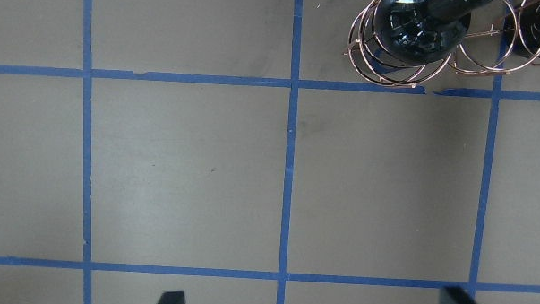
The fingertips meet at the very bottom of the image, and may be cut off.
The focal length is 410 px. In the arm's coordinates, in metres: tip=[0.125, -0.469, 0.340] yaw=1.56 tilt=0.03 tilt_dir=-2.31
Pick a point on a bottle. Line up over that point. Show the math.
Bottle: pixel (423, 15)
Going straight down, the gripper lands at: (295, 171)
Offset right in the image: about 0.090 m
Offset up in the image: about 0.140 m
Image right, in the arm's axes = (cos(yaw), sin(yaw)) = (cos(1.56), sin(1.56)) = (0.011, 1.000)
Image up, in the arm's axes = (-sin(yaw), cos(yaw)) = (-1.000, 0.011)
Move = offset right * image right + offset up * image up = 0.090 * (0.011, 1.000) + 0.140 * (-1.000, 0.011) = (-0.139, 0.092) m
Goal = tip + move = (0.125, -0.469) + (-0.139, 0.092) = (-0.014, -0.377) m
Length of the move = sqrt((-0.139)^2 + 0.092^2) = 0.167 m
Lined up already (within 0.02 m)? 0.167 >= 0.02, so no
